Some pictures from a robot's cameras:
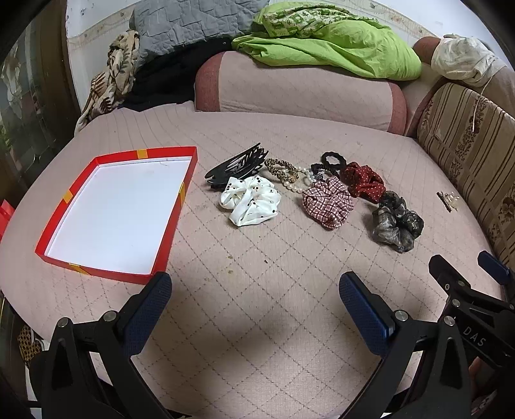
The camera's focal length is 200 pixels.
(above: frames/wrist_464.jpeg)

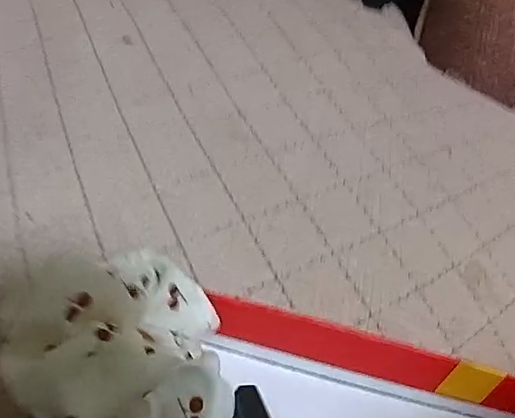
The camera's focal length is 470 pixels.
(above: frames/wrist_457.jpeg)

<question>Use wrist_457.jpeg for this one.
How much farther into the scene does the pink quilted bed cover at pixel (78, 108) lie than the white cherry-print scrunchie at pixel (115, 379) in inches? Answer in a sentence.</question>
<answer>It's 7.0 inches deeper.</answer>
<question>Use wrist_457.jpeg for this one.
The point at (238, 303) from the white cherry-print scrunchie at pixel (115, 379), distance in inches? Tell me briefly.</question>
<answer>Around 3.0 inches.</answer>
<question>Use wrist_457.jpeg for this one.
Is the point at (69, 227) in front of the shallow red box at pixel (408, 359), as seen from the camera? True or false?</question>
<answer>false</answer>
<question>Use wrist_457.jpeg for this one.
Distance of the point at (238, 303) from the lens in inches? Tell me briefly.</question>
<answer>Close to 6.1 inches.</answer>
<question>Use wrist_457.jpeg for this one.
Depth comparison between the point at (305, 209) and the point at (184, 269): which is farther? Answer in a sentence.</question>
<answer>The point at (305, 209) is more distant.</answer>
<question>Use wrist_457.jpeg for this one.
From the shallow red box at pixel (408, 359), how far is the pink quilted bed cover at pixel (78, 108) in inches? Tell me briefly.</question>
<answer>About 8.6 inches apart.</answer>
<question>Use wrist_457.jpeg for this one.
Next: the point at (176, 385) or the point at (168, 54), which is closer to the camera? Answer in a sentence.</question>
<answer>The point at (176, 385) is the nearer one.</answer>
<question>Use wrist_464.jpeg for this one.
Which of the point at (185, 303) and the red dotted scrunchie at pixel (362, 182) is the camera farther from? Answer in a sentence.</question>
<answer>The red dotted scrunchie at pixel (362, 182) is farther.</answer>
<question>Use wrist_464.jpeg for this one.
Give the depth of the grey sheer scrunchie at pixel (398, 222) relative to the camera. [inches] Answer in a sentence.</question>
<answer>The depth is 9.3 inches.</answer>
